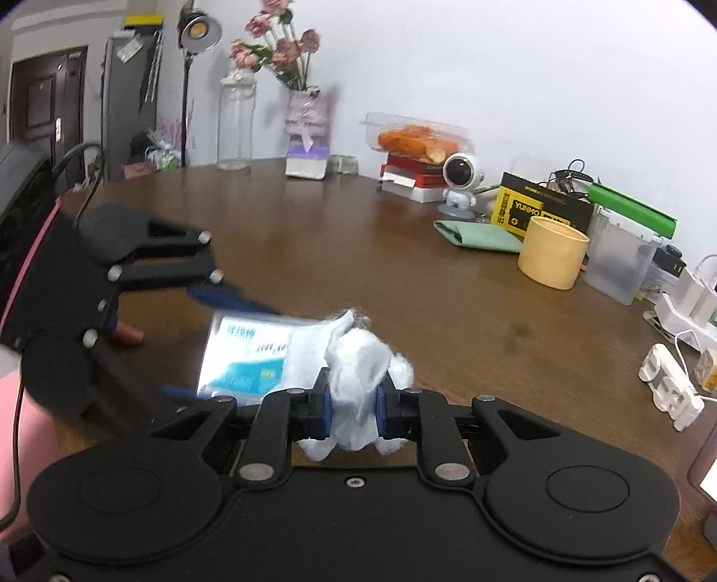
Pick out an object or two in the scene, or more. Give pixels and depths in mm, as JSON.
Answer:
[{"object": "container", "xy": [246, 353], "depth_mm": 183}]

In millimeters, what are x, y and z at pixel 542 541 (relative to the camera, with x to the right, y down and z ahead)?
(27, 35, 32)

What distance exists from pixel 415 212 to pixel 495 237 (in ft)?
0.57

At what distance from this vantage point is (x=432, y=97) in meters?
0.71

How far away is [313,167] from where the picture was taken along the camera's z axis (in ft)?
2.56

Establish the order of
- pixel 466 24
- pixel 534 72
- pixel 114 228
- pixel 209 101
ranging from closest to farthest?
pixel 114 228
pixel 534 72
pixel 466 24
pixel 209 101

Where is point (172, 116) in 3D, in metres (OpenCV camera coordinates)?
(-1.360, -1.354, 1.987)

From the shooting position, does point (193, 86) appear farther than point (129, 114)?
No

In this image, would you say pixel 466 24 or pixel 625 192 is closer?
pixel 625 192

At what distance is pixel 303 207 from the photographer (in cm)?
56.9

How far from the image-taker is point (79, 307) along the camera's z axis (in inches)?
5.06

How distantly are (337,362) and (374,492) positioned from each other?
0.269 feet

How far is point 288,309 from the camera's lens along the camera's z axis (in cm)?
29.2

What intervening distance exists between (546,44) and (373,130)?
46.3 cm

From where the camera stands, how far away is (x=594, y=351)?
284 millimetres

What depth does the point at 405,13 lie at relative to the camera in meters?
0.66

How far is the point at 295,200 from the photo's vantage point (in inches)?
23.96

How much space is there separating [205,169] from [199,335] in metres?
0.77
